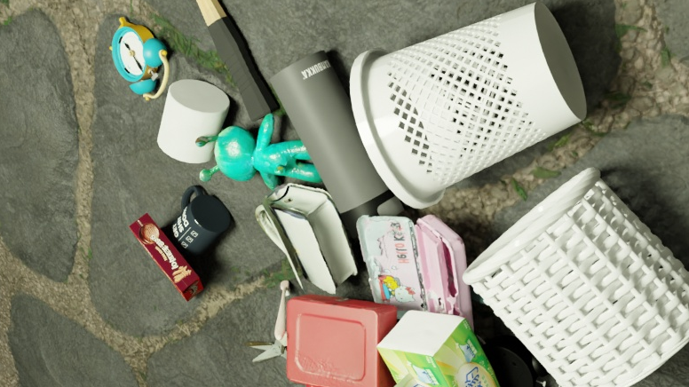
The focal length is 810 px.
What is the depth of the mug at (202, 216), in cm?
131.6
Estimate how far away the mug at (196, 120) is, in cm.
122.6
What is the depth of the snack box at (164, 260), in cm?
134.7
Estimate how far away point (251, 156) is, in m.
1.14
